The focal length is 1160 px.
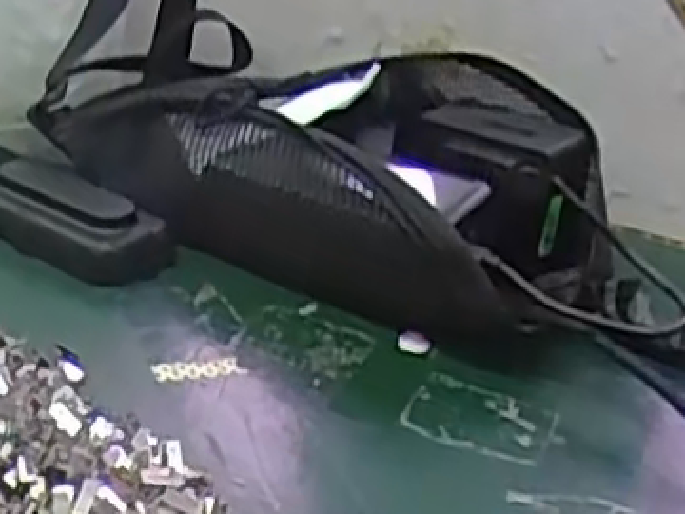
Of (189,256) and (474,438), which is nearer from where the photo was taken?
(474,438)

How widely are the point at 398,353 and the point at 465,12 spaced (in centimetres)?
22.9

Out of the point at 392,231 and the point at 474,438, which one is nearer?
the point at 474,438

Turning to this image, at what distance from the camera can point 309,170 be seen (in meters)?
0.521

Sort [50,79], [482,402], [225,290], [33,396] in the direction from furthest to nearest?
[50,79], [225,290], [482,402], [33,396]

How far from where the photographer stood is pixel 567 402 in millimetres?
478

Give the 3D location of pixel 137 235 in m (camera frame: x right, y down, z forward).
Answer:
(-0.095, -0.010, 0.534)

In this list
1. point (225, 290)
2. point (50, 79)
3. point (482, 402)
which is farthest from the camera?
point (50, 79)

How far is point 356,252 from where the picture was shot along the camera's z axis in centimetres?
49.8

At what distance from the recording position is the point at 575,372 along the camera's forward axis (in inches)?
19.02

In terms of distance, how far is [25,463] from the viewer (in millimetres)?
368

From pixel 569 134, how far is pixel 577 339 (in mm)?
110

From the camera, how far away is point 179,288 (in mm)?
531

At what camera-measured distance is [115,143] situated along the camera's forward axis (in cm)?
59.5

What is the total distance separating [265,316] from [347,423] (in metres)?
0.084

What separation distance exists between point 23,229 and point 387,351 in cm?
18.2

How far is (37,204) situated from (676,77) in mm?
328

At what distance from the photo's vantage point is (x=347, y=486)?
41.0cm

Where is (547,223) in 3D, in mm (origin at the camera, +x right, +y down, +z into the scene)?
(95, -15, 540)

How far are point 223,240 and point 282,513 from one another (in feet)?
0.615

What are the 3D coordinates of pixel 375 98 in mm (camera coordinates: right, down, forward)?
(17, -82, 598)

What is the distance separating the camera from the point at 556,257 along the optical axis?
0.544m

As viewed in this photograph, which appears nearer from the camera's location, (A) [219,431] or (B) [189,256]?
(A) [219,431]
